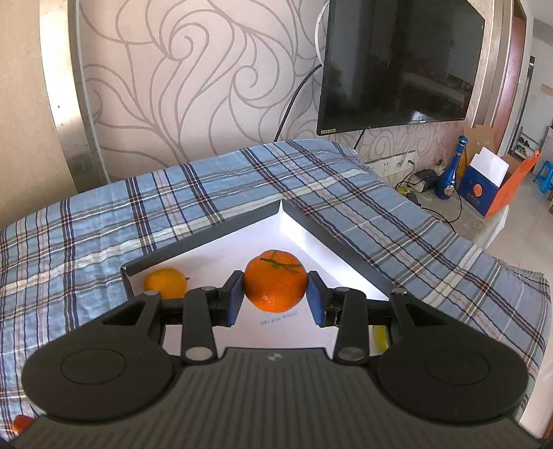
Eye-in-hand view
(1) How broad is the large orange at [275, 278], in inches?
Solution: Around 1.4in, I'd say.
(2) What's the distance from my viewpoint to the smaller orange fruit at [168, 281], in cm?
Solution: I'd say 19.5cm.
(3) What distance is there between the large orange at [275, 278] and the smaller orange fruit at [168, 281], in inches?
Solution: Somewhere around 4.3in.
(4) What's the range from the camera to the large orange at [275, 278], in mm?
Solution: 132mm.
